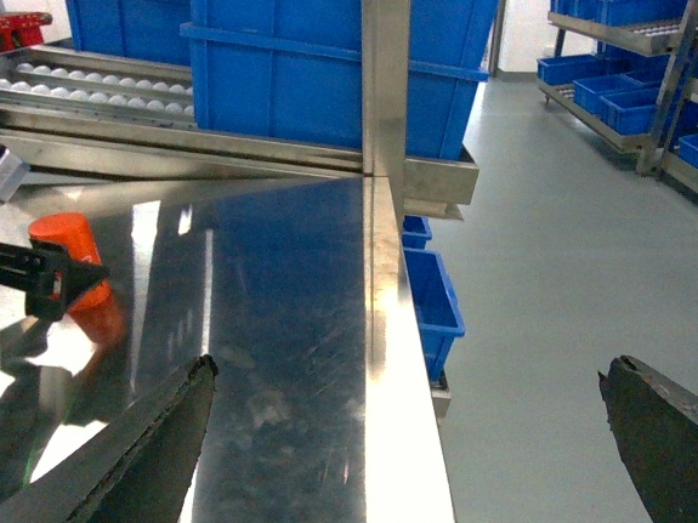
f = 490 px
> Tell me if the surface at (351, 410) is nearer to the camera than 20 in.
yes
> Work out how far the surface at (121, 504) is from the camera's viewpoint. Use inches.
Seen from the camera, the surface at (121, 504) lies at a depth of 2.9 in.
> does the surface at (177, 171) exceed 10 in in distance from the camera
yes
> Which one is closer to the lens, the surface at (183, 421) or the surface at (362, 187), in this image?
Weighing the surface at (183, 421) against the surface at (362, 187) for camera distance, the nearer is the surface at (183, 421).
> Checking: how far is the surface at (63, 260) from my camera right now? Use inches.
Relative to the camera, the surface at (63, 260) sits at a depth of 15.6 in.
